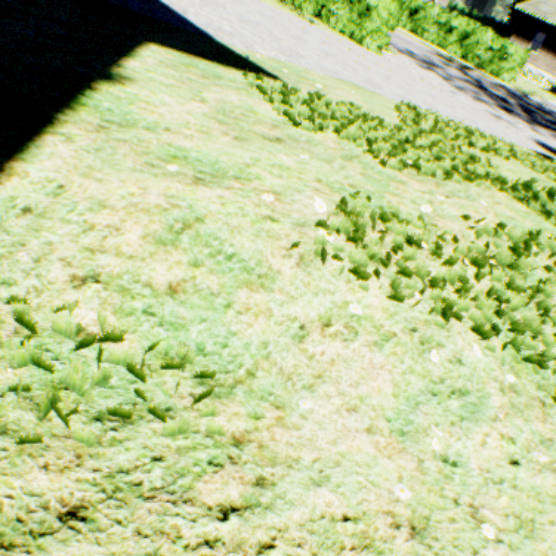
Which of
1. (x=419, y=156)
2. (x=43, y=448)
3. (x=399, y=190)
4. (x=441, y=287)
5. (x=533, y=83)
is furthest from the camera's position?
(x=533, y=83)

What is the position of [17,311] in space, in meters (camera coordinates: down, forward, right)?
(0.14, 1.93, -1.04)

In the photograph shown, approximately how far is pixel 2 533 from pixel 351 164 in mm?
3636

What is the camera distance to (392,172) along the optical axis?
4402mm

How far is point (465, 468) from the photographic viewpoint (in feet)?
7.04

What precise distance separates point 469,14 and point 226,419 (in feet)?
285

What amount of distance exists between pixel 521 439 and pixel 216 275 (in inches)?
73.7

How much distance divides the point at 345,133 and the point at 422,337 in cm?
258

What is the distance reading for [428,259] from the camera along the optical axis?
314 centimetres

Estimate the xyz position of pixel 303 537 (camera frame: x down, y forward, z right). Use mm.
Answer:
(908, 1531, 90)

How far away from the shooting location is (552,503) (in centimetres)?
215

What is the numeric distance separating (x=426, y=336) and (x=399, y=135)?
3.32 metres

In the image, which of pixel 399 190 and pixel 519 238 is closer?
pixel 519 238

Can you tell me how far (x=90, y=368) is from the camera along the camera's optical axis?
1889 millimetres

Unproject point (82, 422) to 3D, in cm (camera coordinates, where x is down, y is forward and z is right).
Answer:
(52, 165, -70)

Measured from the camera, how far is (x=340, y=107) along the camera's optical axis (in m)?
5.44

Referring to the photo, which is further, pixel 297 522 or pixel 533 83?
pixel 533 83

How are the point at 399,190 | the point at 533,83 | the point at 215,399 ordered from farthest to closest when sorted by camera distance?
the point at 533,83
the point at 399,190
the point at 215,399

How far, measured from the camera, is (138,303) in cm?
220

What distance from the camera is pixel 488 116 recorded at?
20.3m

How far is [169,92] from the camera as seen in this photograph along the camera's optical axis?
13.4 ft

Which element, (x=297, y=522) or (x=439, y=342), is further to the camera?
(x=439, y=342)

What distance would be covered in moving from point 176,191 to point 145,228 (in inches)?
15.4
